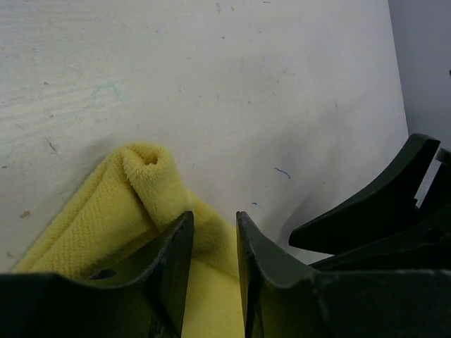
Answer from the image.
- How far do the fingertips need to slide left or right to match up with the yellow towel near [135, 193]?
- left 3.5 cm
